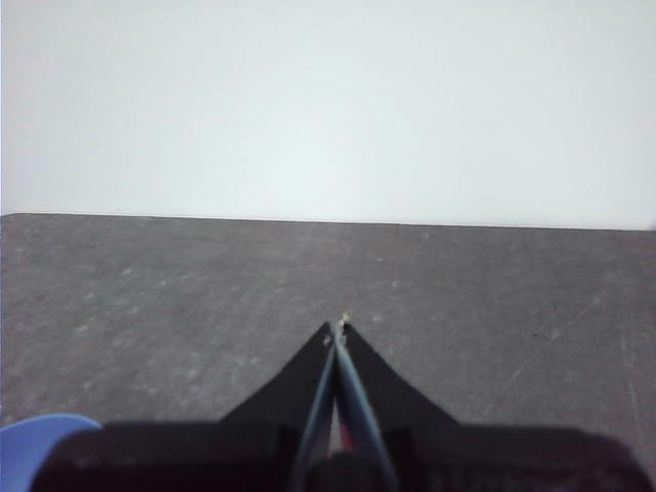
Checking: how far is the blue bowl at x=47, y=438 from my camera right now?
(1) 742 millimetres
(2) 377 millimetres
(2)

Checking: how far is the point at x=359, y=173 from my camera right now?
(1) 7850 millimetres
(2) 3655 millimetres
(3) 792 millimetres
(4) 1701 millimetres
(3)

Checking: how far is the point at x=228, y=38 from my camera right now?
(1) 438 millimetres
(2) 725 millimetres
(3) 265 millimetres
(2)

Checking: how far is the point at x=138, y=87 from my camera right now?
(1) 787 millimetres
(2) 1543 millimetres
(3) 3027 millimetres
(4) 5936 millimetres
(1)

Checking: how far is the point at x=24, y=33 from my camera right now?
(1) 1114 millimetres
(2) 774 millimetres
(2)

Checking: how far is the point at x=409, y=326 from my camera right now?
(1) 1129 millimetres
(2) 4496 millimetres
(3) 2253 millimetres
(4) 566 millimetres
(4)

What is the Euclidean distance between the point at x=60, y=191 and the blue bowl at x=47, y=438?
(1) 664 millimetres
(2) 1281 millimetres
(1)

